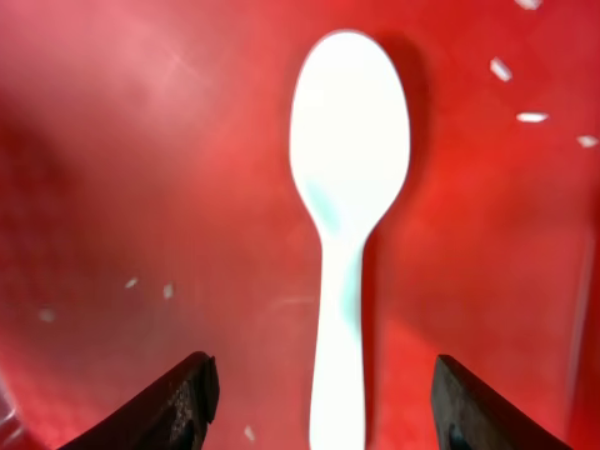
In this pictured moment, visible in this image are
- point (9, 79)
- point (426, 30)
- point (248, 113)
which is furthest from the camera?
point (9, 79)

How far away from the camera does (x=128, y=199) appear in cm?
15.2

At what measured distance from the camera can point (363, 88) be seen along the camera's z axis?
0.102m

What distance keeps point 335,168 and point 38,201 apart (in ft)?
0.418

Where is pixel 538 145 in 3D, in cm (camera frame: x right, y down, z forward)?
(6.3, -2.1, 10.3)

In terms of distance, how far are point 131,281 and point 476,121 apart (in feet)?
0.459

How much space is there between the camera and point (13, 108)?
154 millimetres

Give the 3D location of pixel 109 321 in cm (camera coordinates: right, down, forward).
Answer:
(-8.3, 4.2, 18.0)

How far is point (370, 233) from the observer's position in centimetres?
12.7

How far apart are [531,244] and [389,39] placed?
0.229ft

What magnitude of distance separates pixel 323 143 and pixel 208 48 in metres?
0.047

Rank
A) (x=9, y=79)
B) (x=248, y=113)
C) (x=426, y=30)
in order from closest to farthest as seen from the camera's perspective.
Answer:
(x=426, y=30) < (x=248, y=113) < (x=9, y=79)

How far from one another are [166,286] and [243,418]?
67mm

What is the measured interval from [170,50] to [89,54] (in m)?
0.031

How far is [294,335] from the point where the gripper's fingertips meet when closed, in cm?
5.7

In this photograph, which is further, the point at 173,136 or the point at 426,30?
the point at 173,136

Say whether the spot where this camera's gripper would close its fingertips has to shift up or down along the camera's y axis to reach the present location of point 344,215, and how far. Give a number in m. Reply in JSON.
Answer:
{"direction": "up", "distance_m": 0.037}

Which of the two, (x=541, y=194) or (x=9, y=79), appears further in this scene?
(x=9, y=79)

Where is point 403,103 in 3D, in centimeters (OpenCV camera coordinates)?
(2.6, -3.1, 10.1)

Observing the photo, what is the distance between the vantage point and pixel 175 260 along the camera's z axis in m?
0.156

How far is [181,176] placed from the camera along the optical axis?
14.2 cm

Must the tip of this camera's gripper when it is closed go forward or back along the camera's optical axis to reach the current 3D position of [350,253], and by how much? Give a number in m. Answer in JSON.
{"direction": "forward", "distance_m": 0.026}

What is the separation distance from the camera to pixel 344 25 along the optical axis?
4.25 inches

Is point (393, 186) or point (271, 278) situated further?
point (271, 278)

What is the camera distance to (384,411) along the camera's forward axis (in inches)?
5.96

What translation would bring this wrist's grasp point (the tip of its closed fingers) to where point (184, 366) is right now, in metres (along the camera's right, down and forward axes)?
(-0.028, -0.006, -0.011)

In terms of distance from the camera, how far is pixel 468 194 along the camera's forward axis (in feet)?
0.372
